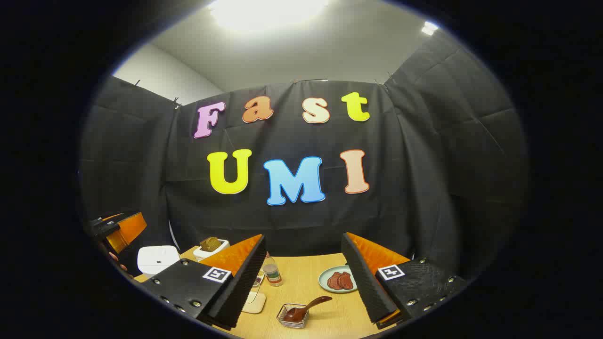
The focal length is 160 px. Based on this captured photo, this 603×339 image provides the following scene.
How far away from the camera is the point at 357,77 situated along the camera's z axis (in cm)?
202.2

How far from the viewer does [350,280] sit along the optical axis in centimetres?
42.4

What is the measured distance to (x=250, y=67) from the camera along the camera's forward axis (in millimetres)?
1778

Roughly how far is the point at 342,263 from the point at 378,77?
116.31 inches

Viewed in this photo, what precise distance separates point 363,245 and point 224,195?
38.29 inches

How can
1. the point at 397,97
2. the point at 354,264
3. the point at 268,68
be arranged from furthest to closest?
the point at 268,68 → the point at 397,97 → the point at 354,264

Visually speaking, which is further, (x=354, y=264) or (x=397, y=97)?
(x=397, y=97)

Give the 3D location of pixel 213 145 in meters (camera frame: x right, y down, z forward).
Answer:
(-0.646, -0.227, 0.952)

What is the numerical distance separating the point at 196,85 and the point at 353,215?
2.923m

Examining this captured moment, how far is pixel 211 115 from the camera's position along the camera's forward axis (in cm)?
99.0

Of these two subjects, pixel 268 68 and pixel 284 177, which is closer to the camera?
pixel 284 177

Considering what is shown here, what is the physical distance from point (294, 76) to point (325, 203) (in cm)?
244.7

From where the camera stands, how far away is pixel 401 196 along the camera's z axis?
0.802 m

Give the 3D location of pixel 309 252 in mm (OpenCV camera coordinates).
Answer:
(41, 558, 823)

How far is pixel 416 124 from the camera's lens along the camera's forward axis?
2.430 feet

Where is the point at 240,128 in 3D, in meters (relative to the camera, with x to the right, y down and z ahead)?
(-0.441, -0.352, 0.966)

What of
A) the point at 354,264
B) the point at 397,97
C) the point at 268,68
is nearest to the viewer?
the point at 354,264

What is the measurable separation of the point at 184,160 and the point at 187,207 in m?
0.415

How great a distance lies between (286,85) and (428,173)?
4.006 feet

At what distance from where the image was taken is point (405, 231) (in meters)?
0.736

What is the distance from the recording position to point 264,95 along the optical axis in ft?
3.308

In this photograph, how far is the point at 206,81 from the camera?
1.850 m
